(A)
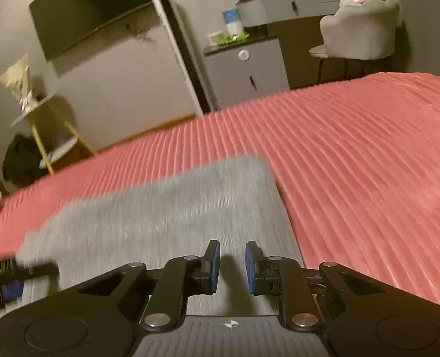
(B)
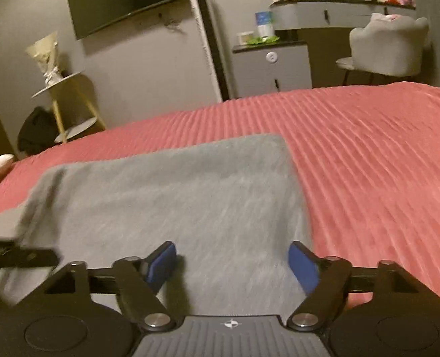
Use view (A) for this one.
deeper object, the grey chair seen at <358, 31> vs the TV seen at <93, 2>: the TV
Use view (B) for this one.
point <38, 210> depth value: 23.1 centimeters
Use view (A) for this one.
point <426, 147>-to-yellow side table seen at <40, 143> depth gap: 122.3 centimeters
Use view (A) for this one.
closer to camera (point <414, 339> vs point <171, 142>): point <414, 339>
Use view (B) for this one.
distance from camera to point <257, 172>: 22.0 centimeters
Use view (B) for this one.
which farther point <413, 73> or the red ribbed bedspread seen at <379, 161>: point <413, 73>
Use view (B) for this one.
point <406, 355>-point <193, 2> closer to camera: point <406, 355>
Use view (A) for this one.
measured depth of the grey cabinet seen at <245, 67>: 122.8 centimeters
